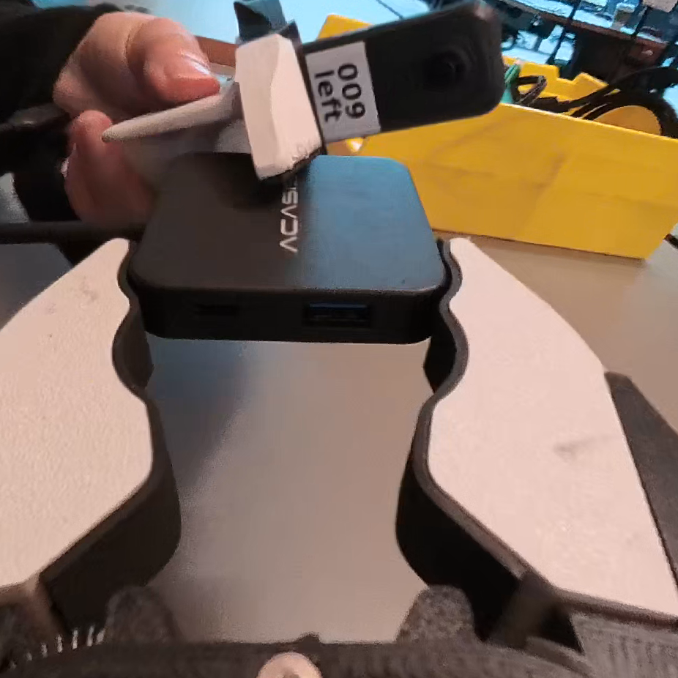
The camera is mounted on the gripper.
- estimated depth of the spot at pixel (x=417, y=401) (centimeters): 28.6
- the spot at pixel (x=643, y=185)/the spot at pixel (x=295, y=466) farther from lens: spot at pixel (x=643, y=185)
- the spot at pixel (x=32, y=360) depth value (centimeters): 8.8
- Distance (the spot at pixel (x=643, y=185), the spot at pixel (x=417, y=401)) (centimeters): 28.8
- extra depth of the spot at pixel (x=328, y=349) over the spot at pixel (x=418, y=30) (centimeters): 6.3
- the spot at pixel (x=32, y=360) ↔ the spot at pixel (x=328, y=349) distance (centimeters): 21.1
